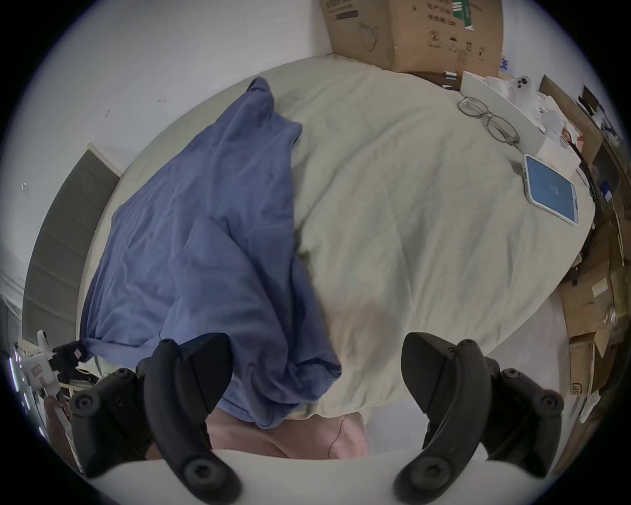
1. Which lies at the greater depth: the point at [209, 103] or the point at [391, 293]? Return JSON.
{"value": "point at [209, 103]"}
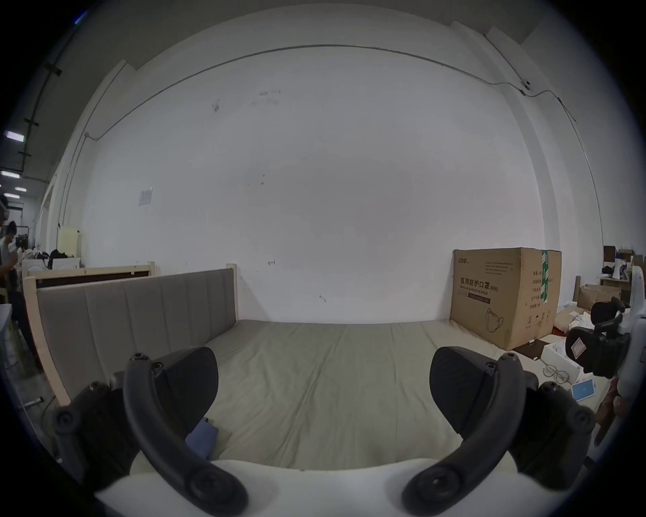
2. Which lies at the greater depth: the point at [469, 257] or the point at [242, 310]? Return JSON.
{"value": "point at [242, 310]"}
